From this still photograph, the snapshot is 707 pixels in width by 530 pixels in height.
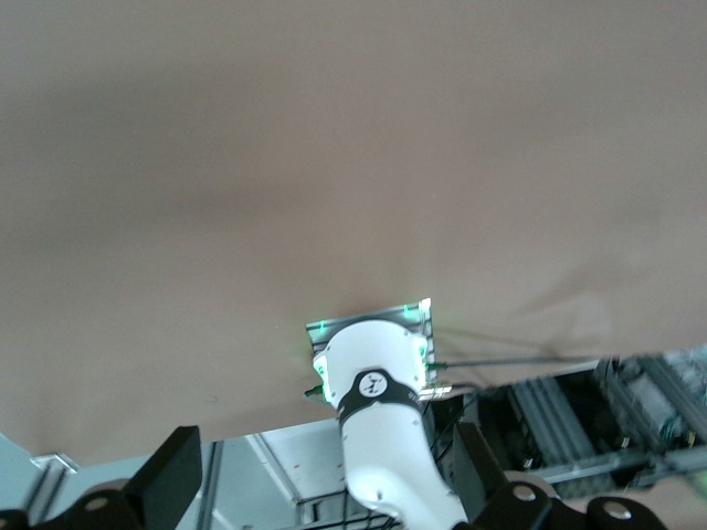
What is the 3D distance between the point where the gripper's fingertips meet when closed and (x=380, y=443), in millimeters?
395

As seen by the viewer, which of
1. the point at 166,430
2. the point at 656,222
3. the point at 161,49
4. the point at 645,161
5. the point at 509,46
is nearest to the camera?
the point at 161,49

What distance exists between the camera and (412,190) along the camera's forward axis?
54.1 centimetres

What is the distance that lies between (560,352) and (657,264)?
228 millimetres

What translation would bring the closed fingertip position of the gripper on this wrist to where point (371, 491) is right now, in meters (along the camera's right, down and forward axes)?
(0.027, 0.194, 0.327)

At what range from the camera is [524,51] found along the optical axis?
1.466 ft

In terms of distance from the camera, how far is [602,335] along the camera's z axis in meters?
0.777

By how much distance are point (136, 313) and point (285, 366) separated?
250 mm

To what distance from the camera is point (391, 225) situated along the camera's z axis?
22.50 inches

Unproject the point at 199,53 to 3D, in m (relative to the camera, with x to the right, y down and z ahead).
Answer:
(-0.154, -0.212, 0.417)

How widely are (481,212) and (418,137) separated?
0.477ft

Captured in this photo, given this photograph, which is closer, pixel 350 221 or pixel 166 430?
pixel 350 221

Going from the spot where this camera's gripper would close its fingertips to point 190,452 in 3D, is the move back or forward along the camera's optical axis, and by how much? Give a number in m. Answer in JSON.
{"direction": "back", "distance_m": 0.023}

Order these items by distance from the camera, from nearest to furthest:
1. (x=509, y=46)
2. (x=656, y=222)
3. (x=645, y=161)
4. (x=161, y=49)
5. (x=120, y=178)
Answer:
(x=161, y=49)
(x=509, y=46)
(x=120, y=178)
(x=645, y=161)
(x=656, y=222)

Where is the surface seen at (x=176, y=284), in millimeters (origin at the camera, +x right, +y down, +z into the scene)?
(-252, 20, 595)

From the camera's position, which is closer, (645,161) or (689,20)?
(689,20)

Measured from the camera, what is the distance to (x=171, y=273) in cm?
58.2

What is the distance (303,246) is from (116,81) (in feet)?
0.910

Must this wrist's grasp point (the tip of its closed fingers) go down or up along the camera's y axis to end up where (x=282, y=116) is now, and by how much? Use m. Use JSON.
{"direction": "up", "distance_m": 0.229}

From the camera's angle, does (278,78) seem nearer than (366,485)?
Yes

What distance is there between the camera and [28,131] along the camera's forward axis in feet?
1.459

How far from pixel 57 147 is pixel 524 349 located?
0.758 meters

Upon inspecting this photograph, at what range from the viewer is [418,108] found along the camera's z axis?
0.475 metres

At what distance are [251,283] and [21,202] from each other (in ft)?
0.929

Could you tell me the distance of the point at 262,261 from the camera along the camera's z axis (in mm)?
586

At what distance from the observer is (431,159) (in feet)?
1.695

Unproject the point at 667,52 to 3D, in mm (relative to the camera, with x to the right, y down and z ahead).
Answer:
(339, -237, 463)
